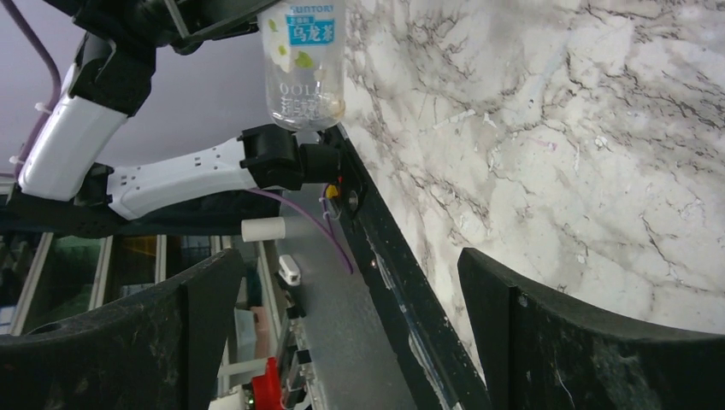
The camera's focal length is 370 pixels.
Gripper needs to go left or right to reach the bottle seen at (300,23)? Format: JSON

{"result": "left"}

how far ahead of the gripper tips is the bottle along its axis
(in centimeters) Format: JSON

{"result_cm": 16.8}

